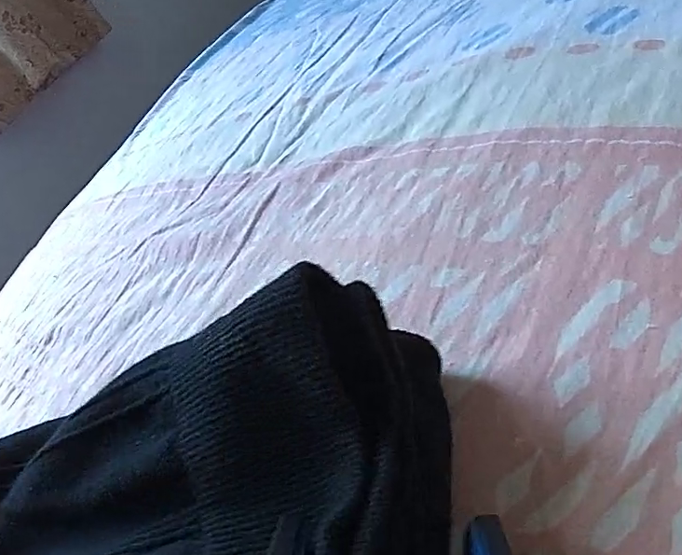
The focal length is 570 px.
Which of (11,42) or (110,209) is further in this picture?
(11,42)

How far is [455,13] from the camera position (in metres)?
0.351

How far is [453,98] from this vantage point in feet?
0.867

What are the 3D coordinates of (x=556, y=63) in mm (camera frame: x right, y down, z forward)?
(96, -103, 240)

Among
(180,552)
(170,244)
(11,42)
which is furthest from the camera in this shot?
(11,42)

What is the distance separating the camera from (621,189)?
16.9 centimetres

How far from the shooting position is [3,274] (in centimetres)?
118.3

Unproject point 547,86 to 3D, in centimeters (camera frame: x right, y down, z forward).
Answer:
(8.7, -8.7, 23.1)

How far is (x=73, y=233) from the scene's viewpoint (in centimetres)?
47.5

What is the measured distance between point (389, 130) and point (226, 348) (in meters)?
0.176

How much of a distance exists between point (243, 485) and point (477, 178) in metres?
0.143

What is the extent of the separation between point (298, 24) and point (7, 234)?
0.986m

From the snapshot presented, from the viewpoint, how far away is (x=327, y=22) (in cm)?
48.7

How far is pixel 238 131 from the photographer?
398mm

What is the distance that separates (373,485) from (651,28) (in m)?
0.243

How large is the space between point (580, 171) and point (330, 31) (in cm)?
34.2

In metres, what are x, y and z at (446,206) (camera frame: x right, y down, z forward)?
(0.039, -0.027, 0.210)

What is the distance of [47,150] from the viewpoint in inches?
48.54

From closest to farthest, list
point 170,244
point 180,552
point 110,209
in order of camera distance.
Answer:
1. point 180,552
2. point 170,244
3. point 110,209

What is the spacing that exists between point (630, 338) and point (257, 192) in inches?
8.56

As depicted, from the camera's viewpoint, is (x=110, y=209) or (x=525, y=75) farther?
(x=110, y=209)

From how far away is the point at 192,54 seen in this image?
1.468 metres

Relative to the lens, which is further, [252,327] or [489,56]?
[489,56]
